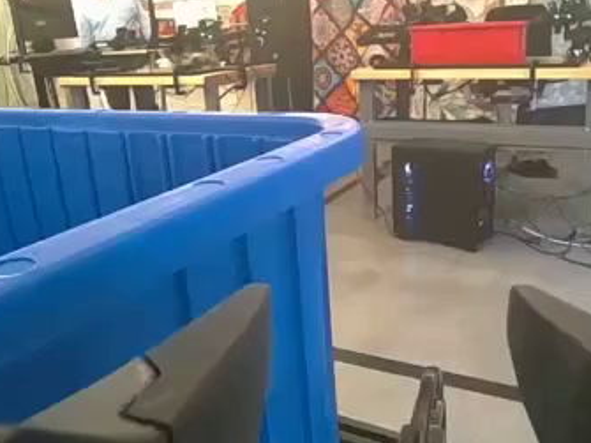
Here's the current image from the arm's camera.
From where this photo was taken, how far away is the point at (x=258, y=92)?
~3.95 m
Report the depth value at the person seen at (x=104, y=6).
~3.77 m
From where this photo was taken, how far away is the point at (x=554, y=145)?
~2.64 m
